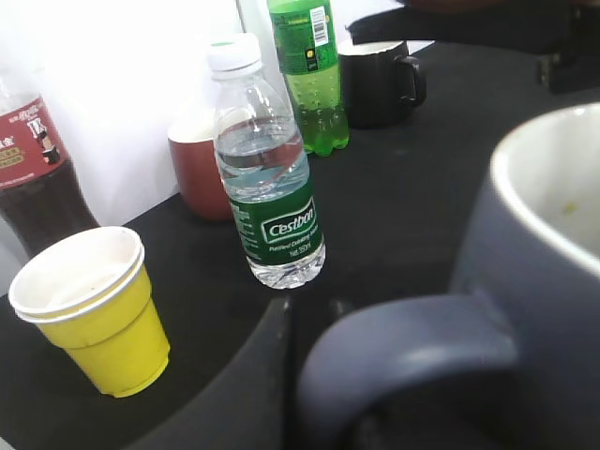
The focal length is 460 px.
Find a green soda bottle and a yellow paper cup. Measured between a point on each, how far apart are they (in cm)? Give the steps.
Green soda bottle: at (309, 76), depth ≈ 43.1 cm
Yellow paper cup: at (89, 310), depth ≈ 22.6 cm
Difference across the image ≈ 20.6 cm
Depth difference = 43.1 - 22.6 = 20.5 cm
Distance = √(difference across the image² + depth difference²) = √(20.6² + 20.5²) = 29.1 cm
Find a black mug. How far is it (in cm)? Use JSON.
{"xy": [380, 79], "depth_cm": 47.2}
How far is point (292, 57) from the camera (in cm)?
42.5
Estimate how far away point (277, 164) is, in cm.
26.9
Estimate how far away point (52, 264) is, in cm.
26.8
